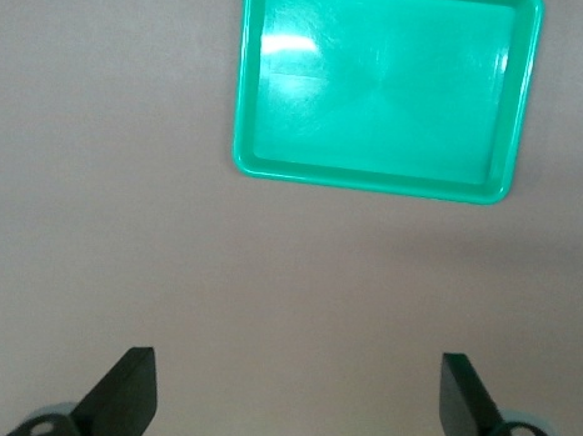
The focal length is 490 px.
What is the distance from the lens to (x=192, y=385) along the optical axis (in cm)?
70.2

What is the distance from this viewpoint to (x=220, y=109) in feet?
1.977

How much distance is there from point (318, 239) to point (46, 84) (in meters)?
0.393

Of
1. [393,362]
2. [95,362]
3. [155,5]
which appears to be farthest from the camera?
[95,362]

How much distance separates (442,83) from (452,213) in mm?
161

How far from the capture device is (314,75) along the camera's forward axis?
1.898 feet

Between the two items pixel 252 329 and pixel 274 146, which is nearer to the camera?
pixel 274 146

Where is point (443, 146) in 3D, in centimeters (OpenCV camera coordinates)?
(18.6, -8.7, 57.8)

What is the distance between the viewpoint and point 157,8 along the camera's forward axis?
582 mm

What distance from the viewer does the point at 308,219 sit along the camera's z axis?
0.623 metres

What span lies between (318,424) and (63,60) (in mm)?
588

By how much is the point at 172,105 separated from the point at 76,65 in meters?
0.127

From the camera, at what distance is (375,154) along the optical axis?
592 millimetres

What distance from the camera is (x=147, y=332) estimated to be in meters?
0.691

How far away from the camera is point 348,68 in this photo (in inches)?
22.48

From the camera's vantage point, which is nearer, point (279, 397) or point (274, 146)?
point (274, 146)

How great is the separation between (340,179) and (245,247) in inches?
6.20

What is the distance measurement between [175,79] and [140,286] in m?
0.280

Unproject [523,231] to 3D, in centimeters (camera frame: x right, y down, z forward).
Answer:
(29.4, 1.8, 59.2)

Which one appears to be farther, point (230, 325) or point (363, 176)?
point (230, 325)

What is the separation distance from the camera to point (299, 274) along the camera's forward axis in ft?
2.108

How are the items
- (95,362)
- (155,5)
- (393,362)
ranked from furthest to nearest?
1. (95,362)
2. (393,362)
3. (155,5)

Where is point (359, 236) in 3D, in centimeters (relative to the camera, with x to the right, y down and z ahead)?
(8.8, 2.4, 62.0)
